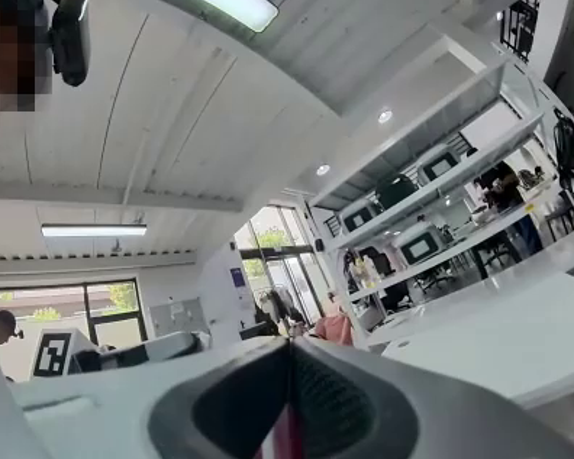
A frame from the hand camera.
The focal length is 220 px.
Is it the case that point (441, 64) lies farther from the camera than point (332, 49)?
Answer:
yep
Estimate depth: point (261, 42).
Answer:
roughly 4.6 ft
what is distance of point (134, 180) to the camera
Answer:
roughly 7.0 ft
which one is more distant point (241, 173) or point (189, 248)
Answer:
point (189, 248)
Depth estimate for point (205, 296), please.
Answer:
roughly 13.7 ft
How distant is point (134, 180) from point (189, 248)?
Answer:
roughly 7.5 ft
